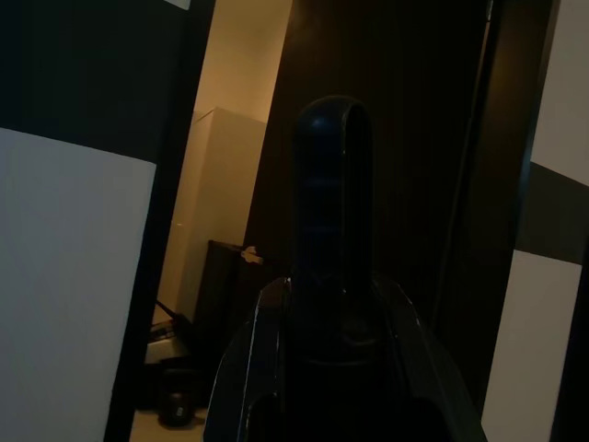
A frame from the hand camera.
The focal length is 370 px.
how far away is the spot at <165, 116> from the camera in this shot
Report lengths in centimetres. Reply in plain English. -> 46.2 centimeters.
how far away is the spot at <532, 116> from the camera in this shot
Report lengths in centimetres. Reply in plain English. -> 87.2 centimeters from the camera.
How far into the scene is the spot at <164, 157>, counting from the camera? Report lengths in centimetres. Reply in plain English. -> The camera is 46.5 centimeters from the spot at <164, 157>.
